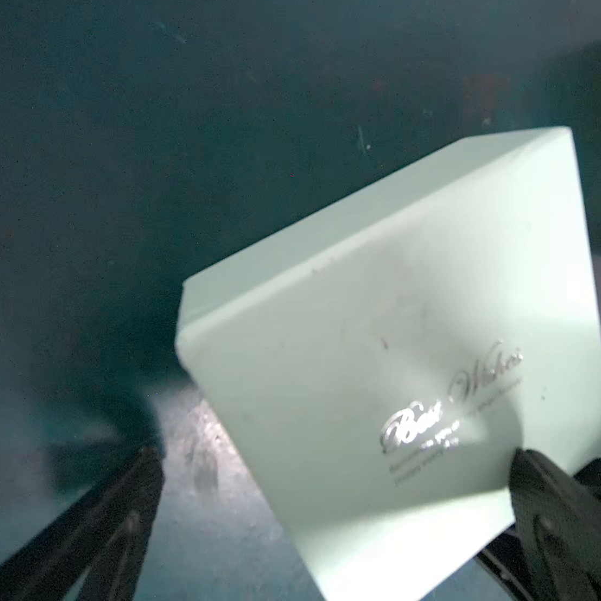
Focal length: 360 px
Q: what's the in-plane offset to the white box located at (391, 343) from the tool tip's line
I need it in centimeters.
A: 1.1 centimeters right, 4.2 centimeters up.
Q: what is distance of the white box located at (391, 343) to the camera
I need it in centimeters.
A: ~7.5 centimeters.
